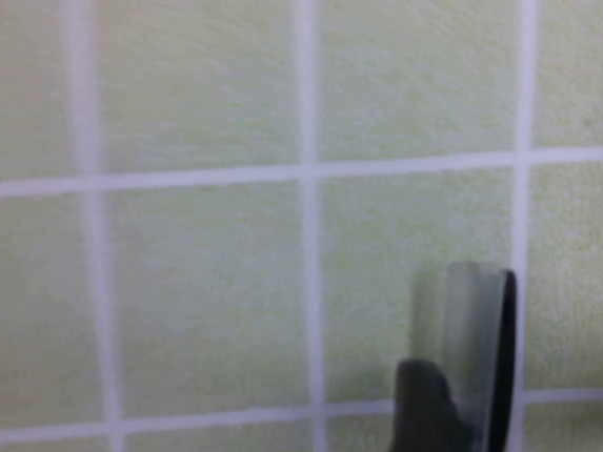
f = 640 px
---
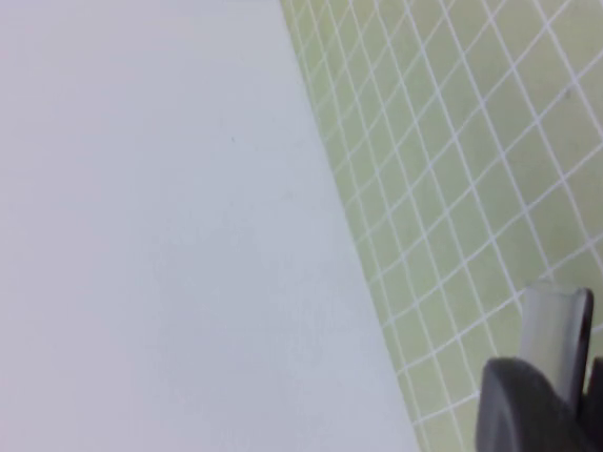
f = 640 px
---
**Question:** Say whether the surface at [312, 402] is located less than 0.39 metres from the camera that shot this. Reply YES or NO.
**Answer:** NO

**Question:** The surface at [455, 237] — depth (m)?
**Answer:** 0.505 metres

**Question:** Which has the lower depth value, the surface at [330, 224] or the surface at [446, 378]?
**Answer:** the surface at [446, 378]

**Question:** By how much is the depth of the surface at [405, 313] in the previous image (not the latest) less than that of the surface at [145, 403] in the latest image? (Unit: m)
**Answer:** 0.369 metres

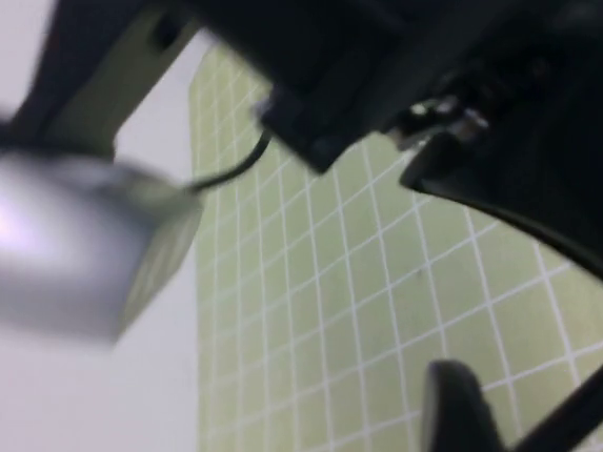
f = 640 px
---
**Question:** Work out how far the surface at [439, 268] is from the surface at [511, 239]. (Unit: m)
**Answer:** 0.062 metres

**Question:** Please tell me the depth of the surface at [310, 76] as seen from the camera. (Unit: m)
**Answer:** 0.127 metres

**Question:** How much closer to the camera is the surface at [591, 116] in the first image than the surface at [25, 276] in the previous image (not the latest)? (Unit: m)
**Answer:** 0.396 metres

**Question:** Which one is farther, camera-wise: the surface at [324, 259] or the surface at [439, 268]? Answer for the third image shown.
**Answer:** the surface at [324, 259]

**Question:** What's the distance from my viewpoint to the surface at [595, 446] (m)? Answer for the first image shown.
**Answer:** 0.118 metres

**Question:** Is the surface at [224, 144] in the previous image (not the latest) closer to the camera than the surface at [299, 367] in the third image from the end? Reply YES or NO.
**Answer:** NO

